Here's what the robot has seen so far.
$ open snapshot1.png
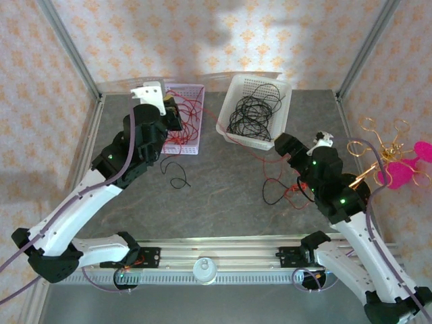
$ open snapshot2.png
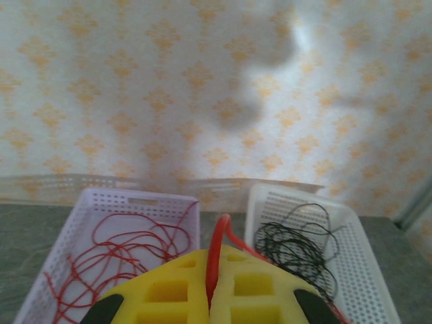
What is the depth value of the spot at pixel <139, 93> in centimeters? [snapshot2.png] approx. 52.5cm
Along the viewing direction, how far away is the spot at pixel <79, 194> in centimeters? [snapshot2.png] approx. 65.4cm
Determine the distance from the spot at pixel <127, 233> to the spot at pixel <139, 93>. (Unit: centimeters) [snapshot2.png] approx. 30.8cm
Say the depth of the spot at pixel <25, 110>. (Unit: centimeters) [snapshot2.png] approx. 52.2cm
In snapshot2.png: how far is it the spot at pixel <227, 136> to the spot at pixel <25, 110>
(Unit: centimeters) approx. 41.7cm
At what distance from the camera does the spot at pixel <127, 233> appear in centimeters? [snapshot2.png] approx. 59.0cm
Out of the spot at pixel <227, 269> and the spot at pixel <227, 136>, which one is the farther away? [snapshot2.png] the spot at pixel <227, 136>
